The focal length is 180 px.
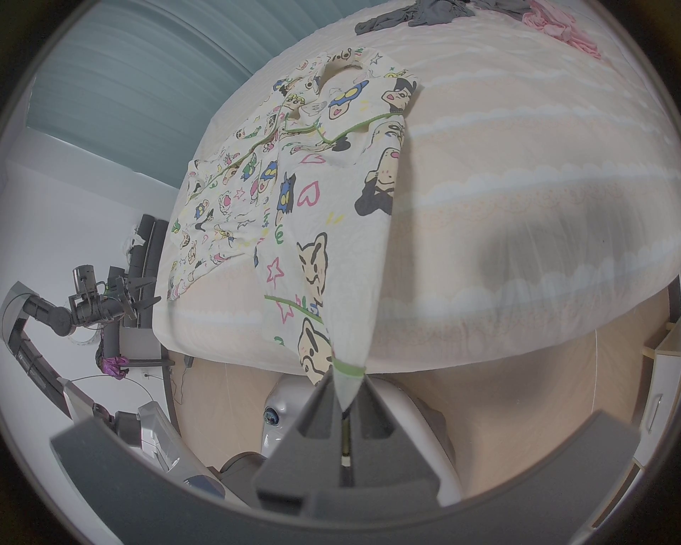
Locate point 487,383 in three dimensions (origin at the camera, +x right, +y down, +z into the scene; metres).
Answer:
(0.397, 0.296, 0.364)

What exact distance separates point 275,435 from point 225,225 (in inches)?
18.54

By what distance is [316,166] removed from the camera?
0.133m

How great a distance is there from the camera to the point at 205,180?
0.380 metres

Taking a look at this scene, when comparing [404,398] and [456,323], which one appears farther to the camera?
[404,398]

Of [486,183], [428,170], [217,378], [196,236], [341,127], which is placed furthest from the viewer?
[217,378]

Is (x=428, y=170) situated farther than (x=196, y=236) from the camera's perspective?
No

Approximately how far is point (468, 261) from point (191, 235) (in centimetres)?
46.5

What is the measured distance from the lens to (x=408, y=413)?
268 mm

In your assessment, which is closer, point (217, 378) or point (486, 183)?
point (486, 183)

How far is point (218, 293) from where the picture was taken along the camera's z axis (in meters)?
0.235

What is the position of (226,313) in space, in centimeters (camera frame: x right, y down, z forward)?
(-15.1, 5.4, 21.8)

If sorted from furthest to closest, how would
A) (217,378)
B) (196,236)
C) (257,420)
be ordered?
(217,378) > (257,420) > (196,236)

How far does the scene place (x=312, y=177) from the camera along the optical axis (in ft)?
0.425

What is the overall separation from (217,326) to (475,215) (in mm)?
319

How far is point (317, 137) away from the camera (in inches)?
6.89

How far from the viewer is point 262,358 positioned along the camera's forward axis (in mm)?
198

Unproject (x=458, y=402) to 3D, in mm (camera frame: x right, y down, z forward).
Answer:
(324, 353, 384)

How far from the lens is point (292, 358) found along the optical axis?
0.176 m

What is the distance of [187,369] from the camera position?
46.59 inches

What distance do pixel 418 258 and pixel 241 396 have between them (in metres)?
1.107

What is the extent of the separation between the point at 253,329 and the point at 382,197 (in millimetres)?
187

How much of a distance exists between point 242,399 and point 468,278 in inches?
44.40
